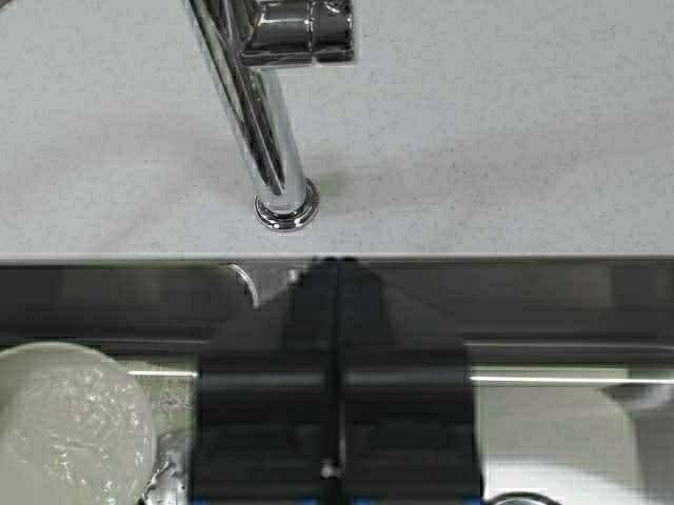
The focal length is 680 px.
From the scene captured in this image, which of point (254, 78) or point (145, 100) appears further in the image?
point (145, 100)

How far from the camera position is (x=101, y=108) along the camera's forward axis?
611 millimetres

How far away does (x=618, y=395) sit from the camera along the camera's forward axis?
2.075 ft

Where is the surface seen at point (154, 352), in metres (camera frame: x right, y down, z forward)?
(-0.211, 0.117, 0.676)

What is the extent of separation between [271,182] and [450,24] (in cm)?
24.7

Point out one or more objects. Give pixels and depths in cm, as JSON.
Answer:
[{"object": "pan", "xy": [63, 426], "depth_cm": 51.0}]

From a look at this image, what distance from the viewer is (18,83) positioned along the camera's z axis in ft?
2.08

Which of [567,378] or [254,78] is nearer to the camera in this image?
[254,78]

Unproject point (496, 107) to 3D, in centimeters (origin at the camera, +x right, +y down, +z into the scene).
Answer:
(11.0, -10.9, 57.2)

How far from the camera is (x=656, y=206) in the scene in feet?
1.69

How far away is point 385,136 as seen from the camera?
570mm

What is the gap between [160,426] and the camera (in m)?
0.65

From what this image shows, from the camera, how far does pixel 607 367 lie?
632 millimetres

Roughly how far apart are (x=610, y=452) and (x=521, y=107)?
0.32 m

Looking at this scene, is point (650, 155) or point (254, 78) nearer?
point (254, 78)

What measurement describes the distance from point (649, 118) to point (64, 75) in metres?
0.53

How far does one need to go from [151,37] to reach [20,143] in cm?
15.6

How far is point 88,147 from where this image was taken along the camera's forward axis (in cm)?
59.2
